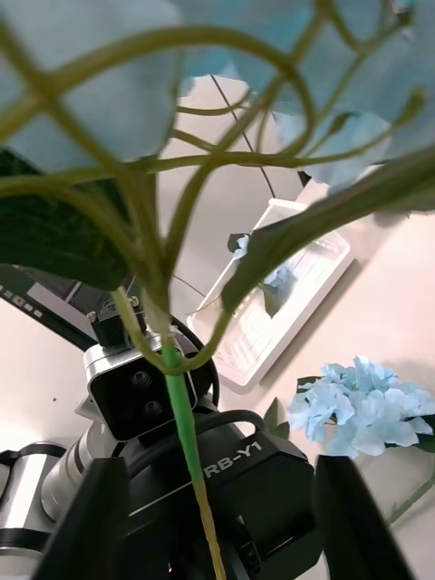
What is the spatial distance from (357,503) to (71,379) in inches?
100.75

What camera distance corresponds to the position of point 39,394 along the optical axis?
2.366m

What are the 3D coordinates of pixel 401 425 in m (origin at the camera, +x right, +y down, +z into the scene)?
(0.190, 0.136, 0.357)

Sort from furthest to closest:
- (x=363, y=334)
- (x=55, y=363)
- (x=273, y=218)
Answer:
(x=55, y=363)
(x=273, y=218)
(x=363, y=334)

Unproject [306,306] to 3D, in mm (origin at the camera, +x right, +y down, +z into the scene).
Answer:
(167, 28, 636)

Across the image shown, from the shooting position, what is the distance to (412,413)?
382 millimetres

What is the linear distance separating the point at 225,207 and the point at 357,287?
1.486m

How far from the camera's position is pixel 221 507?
14.4 cm

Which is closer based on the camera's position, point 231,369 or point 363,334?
point 363,334

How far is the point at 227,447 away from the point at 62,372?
2.435 metres

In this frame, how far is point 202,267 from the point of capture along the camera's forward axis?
216.4cm

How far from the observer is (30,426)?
8.034ft

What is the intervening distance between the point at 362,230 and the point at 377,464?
1.402 feet

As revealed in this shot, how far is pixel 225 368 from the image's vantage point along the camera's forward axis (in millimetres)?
708

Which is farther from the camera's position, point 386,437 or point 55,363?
point 55,363

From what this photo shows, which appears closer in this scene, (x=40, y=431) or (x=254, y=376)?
(x=254, y=376)

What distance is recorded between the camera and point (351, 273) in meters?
0.647

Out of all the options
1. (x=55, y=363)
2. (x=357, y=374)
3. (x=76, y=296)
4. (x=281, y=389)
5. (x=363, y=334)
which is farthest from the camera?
(x=55, y=363)

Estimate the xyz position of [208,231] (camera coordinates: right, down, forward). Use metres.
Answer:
(-0.023, -0.346, 2.068)

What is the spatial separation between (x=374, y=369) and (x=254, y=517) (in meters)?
0.337

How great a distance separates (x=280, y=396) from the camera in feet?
2.062

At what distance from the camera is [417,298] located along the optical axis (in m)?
0.495

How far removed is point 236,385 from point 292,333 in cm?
14.2
